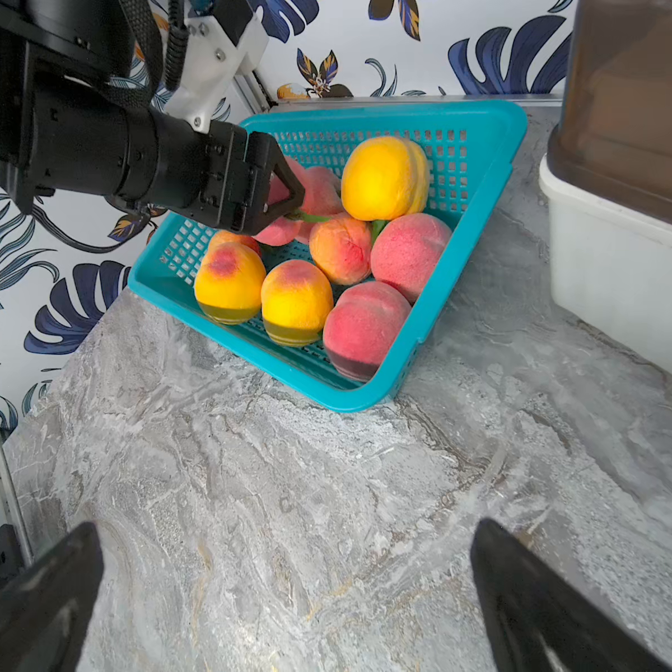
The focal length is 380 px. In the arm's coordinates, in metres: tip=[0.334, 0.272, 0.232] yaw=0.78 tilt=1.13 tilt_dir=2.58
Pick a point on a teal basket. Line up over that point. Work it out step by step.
Teal basket: pixel (469, 136)
Spot straight below the gripper: (432, 589)
Gap right in the picture: about 0.107 m
Gap up in the picture: about 0.295 m
Picture right, in the arm's axes = (cos(yaw), sin(yaw)) = (cos(0.78), sin(0.78)) = (0.711, 0.703)
Picture up, in the arm's axes = (-sin(yaw), cos(yaw)) = (-0.703, 0.711)
Move = gap right * picture right + gap up * picture up = 0.107 * (0.711, 0.703) + 0.295 * (-0.703, 0.711) = (-0.131, 0.285) m
Target = tip + move = (0.334, 0.272) + (-0.131, 0.285) = (0.203, 0.557) m
Length of the move = sqrt((-0.131)^2 + 0.285^2) = 0.314 m
Lined up before moving (within 0.02 m)? 0.314 >= 0.02, so no
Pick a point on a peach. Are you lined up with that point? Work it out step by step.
Peach: pixel (364, 323)
Spot straight below the gripper: (432, 589)
Gap right in the picture: about -0.007 m
Gap up in the picture: about 0.160 m
Picture right, in the arm's axes = (cos(yaw), sin(yaw)) = (cos(0.78), sin(0.78)) = (0.711, 0.703)
Picture up, in the arm's axes = (-sin(yaw), cos(yaw)) = (-0.703, 0.711)
Move = gap right * picture right + gap up * picture up = -0.007 * (0.711, 0.703) + 0.160 * (-0.703, 0.711) = (-0.117, 0.109) m
Target = tip + move = (0.334, 0.272) + (-0.117, 0.109) = (0.217, 0.381) m
Length of the move = sqrt((-0.117)^2 + 0.109^2) = 0.160 m
Lined up (within 0.02 m)? 0.160 >= 0.02, so no
